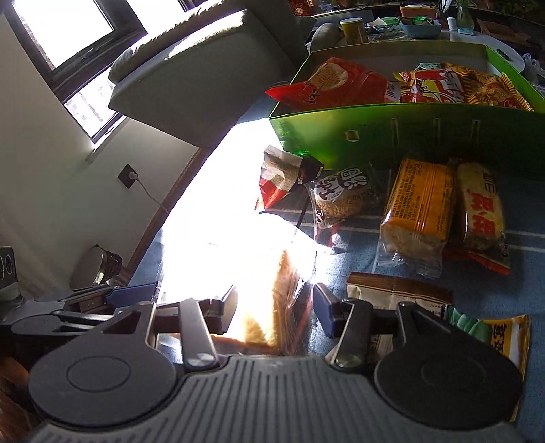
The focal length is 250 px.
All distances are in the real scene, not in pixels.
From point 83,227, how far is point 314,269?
99.6 cm

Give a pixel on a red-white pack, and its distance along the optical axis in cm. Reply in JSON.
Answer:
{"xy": [276, 177], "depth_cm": 22.6}

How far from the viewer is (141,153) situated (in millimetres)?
1037

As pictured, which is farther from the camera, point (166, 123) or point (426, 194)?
point (166, 123)

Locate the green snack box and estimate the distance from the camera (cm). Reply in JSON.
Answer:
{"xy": [408, 133], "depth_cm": 17.3}

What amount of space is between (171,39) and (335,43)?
1.949 feet

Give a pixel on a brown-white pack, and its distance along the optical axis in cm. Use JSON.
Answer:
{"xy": [395, 293], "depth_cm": 14.2}

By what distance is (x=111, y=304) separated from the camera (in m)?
0.187

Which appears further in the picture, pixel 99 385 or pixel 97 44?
pixel 97 44

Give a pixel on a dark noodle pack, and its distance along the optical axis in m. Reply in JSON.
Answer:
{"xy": [344, 194], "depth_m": 0.185}

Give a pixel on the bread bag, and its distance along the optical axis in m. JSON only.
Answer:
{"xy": [269, 307], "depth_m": 0.126}

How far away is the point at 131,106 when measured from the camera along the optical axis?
0.609m

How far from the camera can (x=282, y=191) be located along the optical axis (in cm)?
23.4

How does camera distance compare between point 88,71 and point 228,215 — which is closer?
point 228,215

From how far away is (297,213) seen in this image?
8.80 inches

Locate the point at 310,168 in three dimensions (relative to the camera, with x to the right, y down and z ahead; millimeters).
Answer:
(34, -54, 233)

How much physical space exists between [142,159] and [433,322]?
1.237 metres

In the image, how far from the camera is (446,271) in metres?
0.139

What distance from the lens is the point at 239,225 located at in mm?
242

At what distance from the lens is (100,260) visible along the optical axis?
70.0cm

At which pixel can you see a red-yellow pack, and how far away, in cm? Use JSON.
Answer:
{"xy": [480, 211], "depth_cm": 13.0}

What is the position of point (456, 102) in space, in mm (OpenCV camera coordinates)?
(149, -101, 148)

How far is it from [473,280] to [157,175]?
1.267m
